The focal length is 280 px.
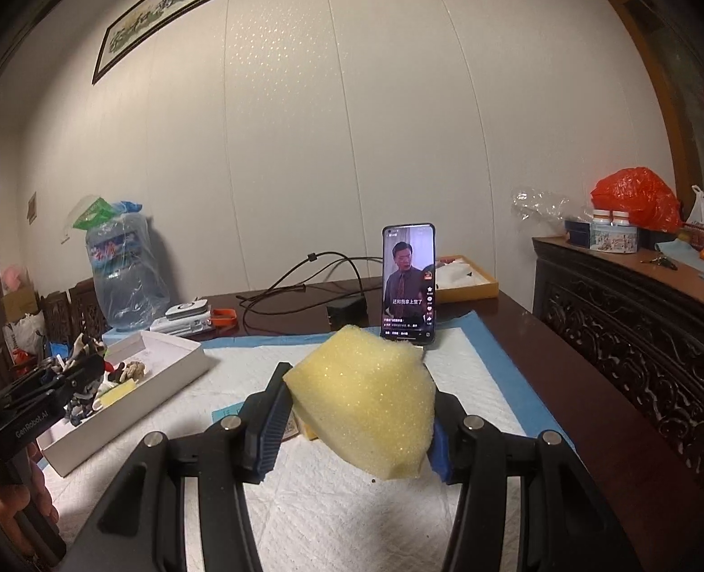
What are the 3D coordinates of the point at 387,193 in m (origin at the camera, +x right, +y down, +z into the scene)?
(0.099, -0.262, 0.750)

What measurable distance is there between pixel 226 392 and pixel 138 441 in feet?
0.448

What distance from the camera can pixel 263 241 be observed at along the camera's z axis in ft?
2.708

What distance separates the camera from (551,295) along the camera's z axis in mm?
663

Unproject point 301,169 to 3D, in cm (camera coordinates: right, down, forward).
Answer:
(-14.8, -34.3, 75.5)

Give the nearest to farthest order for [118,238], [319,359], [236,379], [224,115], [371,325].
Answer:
[319,359] < [236,379] < [371,325] < [118,238] < [224,115]

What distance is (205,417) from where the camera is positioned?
0.257m

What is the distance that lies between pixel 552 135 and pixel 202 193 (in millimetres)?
1176

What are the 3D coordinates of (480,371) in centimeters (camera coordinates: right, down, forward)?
(14.7, 9.6, 28.2)

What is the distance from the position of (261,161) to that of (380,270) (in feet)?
1.627

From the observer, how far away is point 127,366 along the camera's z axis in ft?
0.994

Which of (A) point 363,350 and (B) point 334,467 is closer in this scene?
(A) point 363,350

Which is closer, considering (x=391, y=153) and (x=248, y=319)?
(x=248, y=319)

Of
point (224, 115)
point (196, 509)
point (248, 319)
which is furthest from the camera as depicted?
point (224, 115)

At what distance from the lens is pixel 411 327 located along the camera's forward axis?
0.354 meters

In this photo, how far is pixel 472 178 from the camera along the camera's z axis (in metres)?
0.706

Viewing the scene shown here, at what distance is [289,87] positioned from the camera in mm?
683

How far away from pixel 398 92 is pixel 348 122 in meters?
0.179

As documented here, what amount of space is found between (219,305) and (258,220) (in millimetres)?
284

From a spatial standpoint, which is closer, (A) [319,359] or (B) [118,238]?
(A) [319,359]

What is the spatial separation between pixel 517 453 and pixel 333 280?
2.572 feet

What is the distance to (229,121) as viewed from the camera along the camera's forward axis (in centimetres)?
72.7

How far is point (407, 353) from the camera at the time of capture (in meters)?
0.098
